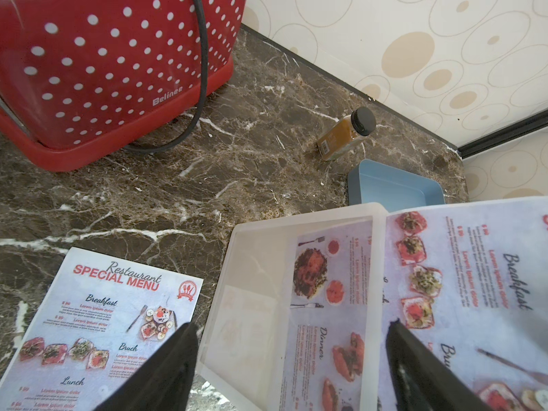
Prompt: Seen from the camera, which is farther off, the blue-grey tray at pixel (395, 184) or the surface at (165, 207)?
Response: That's the blue-grey tray at pixel (395, 184).

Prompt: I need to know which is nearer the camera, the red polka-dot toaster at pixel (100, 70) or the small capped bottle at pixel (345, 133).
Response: Should be the red polka-dot toaster.

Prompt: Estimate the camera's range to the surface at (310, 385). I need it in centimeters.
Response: It's 16.0 cm away.

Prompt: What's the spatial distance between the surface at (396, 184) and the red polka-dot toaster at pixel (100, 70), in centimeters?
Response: About 52.8 cm.

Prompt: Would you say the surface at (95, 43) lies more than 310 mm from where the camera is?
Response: Nope

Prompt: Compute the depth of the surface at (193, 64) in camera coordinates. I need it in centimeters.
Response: 27.5 cm or so.

